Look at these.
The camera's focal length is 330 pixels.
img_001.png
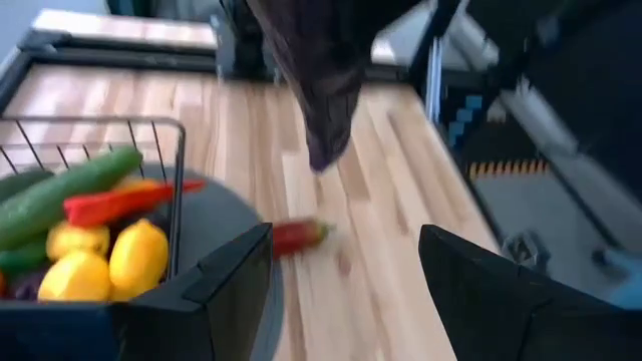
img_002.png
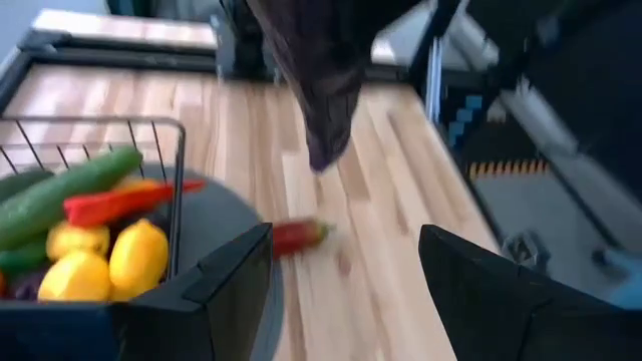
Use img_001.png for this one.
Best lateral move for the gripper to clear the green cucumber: right.
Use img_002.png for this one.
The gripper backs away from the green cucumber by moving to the right.
